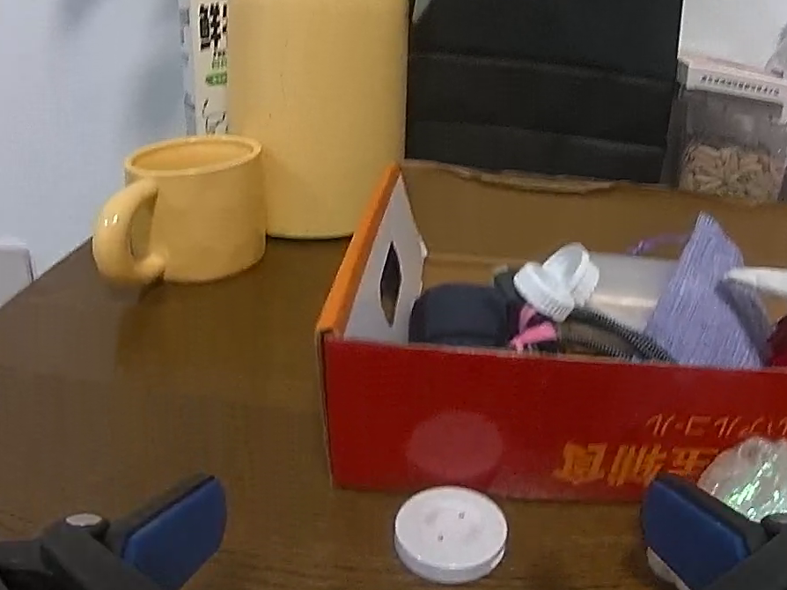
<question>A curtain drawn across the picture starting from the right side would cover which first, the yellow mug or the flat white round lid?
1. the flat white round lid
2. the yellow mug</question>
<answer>1.</answer>
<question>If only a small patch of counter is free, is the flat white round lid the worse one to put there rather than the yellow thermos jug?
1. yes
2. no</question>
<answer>2.</answer>
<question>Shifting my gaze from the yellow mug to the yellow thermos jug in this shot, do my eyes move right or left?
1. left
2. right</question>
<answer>2.</answer>
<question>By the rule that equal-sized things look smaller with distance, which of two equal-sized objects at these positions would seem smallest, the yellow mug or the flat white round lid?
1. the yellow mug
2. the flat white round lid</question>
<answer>1.</answer>
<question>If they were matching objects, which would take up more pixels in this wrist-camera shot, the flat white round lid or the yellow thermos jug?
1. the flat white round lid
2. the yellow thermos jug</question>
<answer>1.</answer>
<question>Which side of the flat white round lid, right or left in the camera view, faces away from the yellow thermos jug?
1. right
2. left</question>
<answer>1.</answer>
